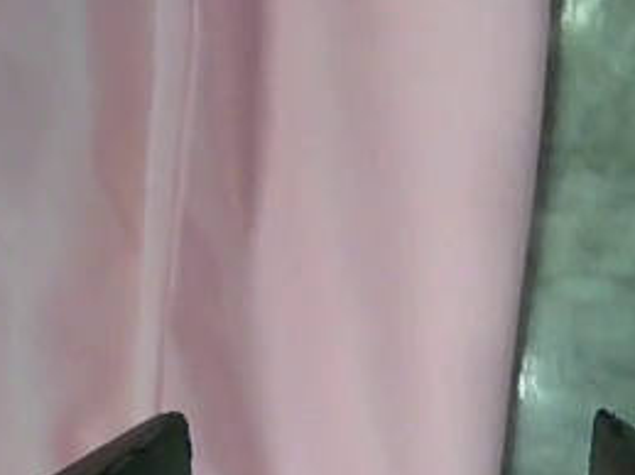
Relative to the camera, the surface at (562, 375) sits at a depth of 228 millimeters.
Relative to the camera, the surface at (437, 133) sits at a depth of 231 millimeters.
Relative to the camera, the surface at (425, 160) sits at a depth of 233 millimeters.
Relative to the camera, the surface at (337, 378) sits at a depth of 252 millimeters.
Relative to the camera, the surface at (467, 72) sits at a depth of 227 millimeters.
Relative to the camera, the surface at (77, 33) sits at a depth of 271 millimeters.
